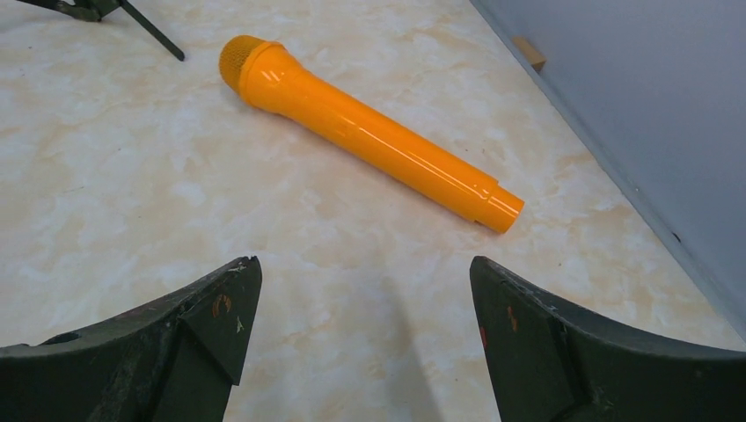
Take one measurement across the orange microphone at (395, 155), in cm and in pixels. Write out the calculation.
Physical size ≈ 23.0 cm
Opposite edges: (223, 48), (509, 227)
Size in the image = √((509 - 223)² + (227 - 48)²) = 337 px
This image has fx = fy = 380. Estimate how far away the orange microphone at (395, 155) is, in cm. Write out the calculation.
Distance = focal length · physical size / size in the image = 380 · 23.0 / 337 = 25.9 cm
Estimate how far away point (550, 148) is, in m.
0.30
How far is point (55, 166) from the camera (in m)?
0.25
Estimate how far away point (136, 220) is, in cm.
23.7
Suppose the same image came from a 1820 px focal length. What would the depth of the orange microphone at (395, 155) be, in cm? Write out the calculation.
Distance = focal length · physical size / size in the image = 1820 · 23.0 / 337 = 124.2 cm
